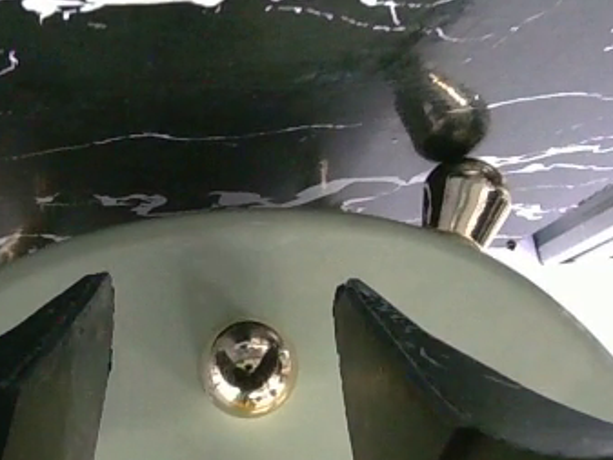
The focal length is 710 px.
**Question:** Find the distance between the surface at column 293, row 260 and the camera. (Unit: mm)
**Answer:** About 176 mm.

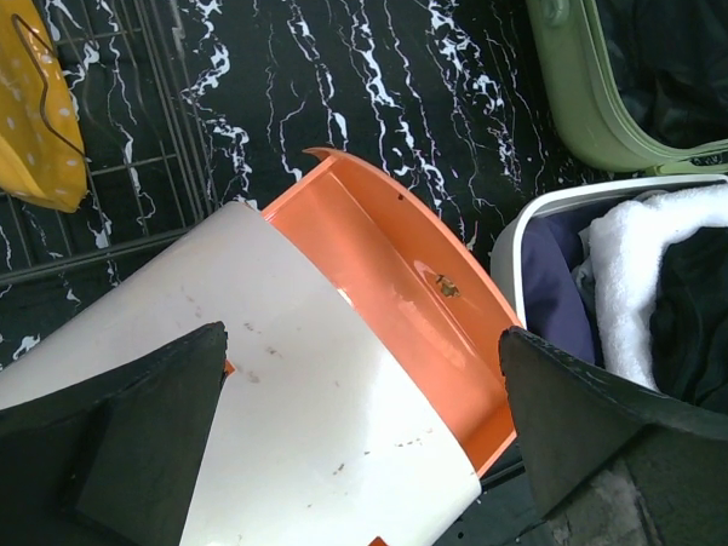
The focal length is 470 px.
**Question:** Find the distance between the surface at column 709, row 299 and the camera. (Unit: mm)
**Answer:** About 447 mm.

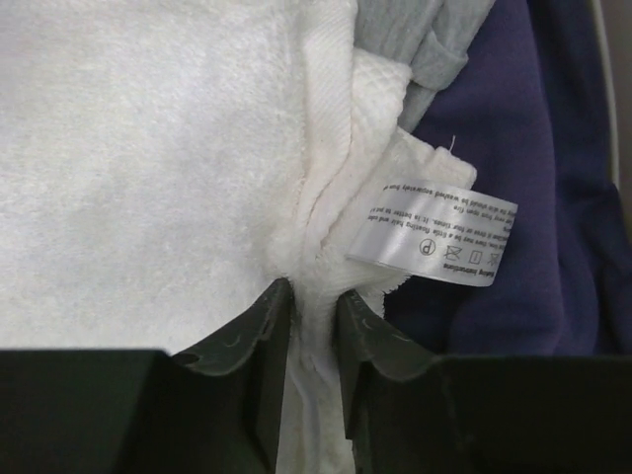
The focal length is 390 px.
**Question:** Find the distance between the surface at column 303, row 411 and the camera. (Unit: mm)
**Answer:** About 138 mm.

